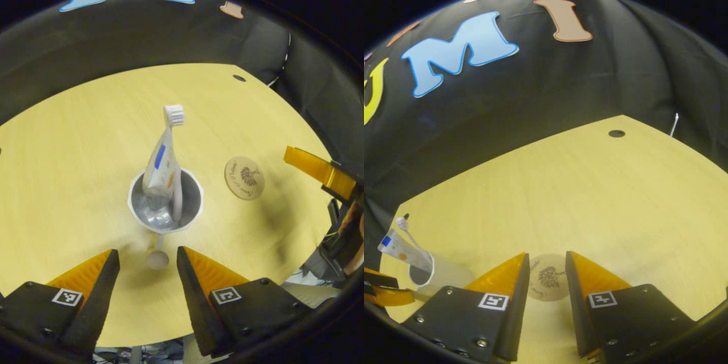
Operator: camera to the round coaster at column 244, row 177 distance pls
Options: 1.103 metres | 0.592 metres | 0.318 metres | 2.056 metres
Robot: 0.318 metres
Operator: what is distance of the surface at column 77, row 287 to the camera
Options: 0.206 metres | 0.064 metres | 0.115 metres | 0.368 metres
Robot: 0.064 metres
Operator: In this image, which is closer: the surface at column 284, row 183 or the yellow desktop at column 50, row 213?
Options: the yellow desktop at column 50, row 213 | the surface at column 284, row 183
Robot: the yellow desktop at column 50, row 213
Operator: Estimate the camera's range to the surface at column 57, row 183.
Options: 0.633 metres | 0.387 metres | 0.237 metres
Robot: 0.237 metres
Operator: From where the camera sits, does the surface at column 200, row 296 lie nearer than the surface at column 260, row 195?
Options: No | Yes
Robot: Yes
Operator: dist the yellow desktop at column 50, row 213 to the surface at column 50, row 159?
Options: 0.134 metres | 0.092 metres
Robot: 0.134 metres
